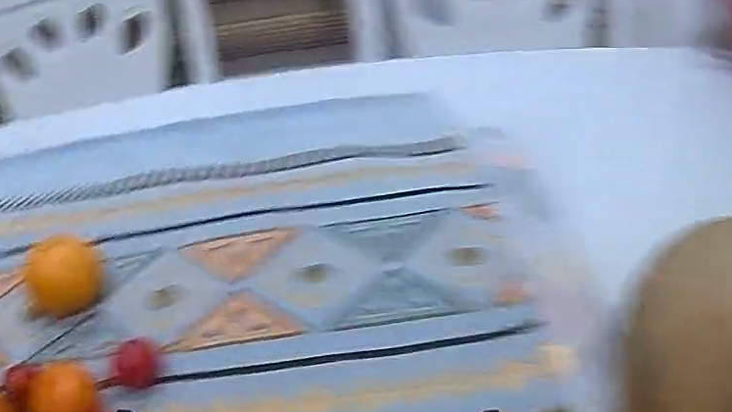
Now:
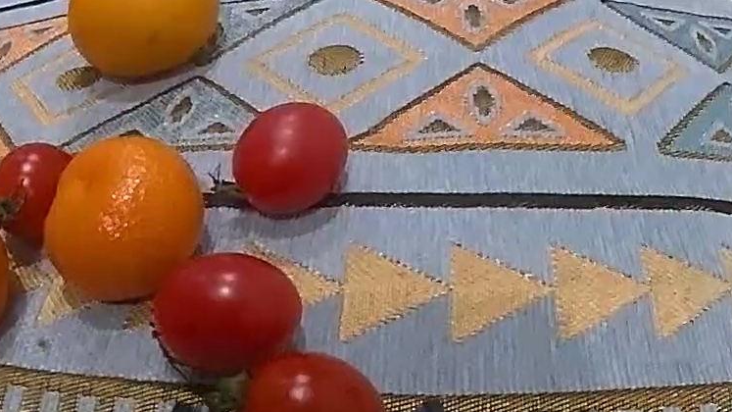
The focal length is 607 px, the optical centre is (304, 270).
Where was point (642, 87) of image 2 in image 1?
[331, 287]
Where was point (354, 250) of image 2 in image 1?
[165, 404]
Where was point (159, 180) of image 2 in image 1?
[76, 383]
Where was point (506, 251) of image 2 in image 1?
[233, 397]
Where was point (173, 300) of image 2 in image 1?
out of view
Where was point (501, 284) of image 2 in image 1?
out of view
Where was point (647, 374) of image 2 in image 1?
out of view
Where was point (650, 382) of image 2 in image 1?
out of view
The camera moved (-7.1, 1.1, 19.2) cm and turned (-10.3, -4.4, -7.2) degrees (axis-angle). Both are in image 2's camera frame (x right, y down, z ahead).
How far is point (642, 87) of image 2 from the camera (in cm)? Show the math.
Match in image 1: (331, 287)
Lens distortion: too large to triangulate
Depth ≈ 18.1 cm
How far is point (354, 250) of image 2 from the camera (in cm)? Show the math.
Match in image 1: (165, 404)
Lens distortion: small
Without the rotation = (165, 404) rotated by (10.3, 4.4, 7.2) degrees = (207, 277)
Disparity in x = 207 − 354 = -147 px
Pixels from centre = 207 − 304 = -97 px
Depth = (focal length × move right − pixels from centre × move ahead) / disparity = (607 × (-7.1) − (-97) × 19.2) / (-147) = (-4309.7 − (-1862.4)) / (-147) = -2447.3 / (-147) = 16.6 cm
